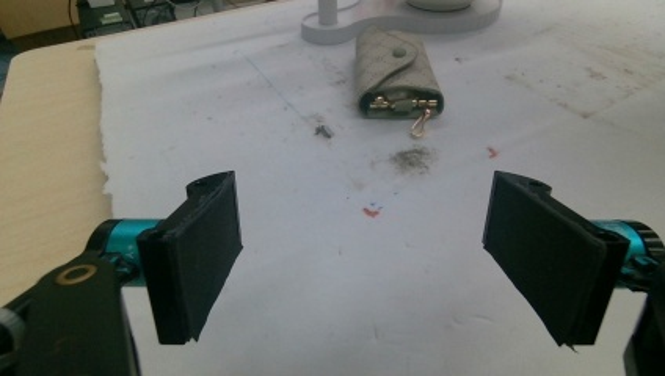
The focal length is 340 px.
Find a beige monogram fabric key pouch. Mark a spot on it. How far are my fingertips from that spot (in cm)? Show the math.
Where the fingertips would meet: at (361, 210), depth ≈ 11.4 cm
Beige monogram fabric key pouch: at (397, 91), depth ≈ 24.3 cm
Ahead = object depth - fingertip depth = 24.3 - 11.4 = 12.9 cm
Right of the fingertips ≈ 3.7 cm
Down from the fingertips ≈ -7.7 cm
Straight-line distance = √(ahead² + right² + down²) = √(12.9² + 3.7² + (-7.7)²) = 15.5 cm
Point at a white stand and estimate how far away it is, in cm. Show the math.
Position in the image: (331, 27)
Opposite edges: (301, 22), (491, 22)
Apparent size = 491 - 301 = 190 px
Physical size ≈ 21.0 cm
Depth = focal length × physical size / apparent size = 340 × 21.0 / 190 = 37.6 cm
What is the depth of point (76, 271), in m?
0.07
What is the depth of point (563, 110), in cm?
25.9
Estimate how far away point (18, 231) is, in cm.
20.9
